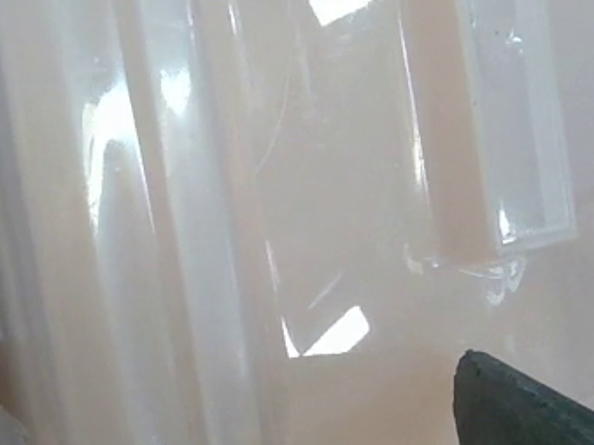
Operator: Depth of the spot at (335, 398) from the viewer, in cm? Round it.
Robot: 17 cm
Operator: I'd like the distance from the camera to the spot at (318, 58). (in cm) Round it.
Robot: 17 cm
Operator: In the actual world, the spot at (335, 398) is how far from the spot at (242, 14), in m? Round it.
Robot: 0.09 m
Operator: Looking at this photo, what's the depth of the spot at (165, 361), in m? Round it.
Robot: 0.14 m
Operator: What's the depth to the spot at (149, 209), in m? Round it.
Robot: 0.14 m
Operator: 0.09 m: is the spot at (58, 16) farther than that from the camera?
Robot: yes
